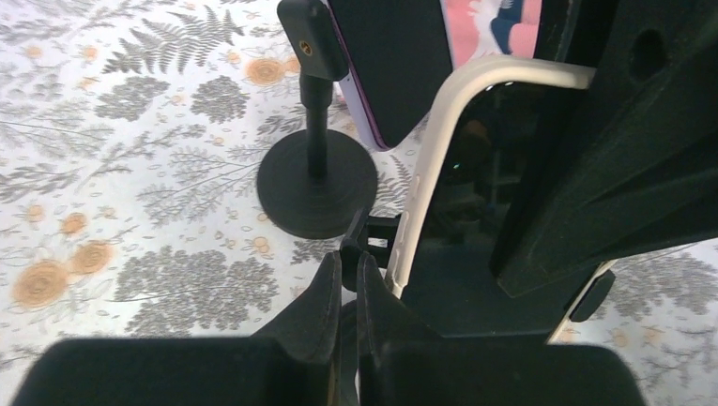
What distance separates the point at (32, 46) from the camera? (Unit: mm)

around 439 millimeters

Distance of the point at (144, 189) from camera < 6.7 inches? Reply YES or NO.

NO

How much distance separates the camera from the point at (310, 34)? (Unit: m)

around 0.167 meters

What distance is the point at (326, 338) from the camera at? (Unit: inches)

around 3.0 inches

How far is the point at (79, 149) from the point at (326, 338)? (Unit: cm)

around 41.0 centimeters

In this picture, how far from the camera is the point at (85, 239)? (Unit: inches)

around 13.5 inches

